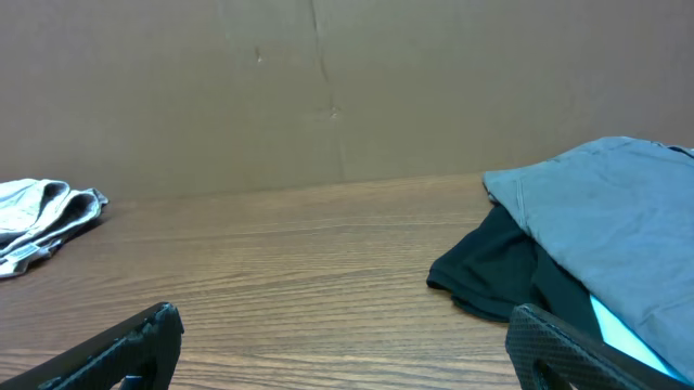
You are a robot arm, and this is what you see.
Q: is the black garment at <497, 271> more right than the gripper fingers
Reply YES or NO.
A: YES
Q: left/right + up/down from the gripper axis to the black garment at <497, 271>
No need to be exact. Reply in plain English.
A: Shift 0.15 m right and 0.14 m down.
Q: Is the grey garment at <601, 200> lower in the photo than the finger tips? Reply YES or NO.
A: NO.
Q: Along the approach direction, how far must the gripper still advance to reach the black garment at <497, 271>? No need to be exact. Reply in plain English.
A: Something like 0.21 m.
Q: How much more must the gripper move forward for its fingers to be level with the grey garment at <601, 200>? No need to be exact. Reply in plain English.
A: Still 0.28 m.
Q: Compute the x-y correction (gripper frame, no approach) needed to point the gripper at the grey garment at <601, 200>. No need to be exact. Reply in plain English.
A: It's 0.29 m right and 0.10 m down in the gripper's frame.
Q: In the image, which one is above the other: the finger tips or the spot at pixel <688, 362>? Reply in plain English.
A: In the image, the finger tips are above the spot at pixel <688, 362>.
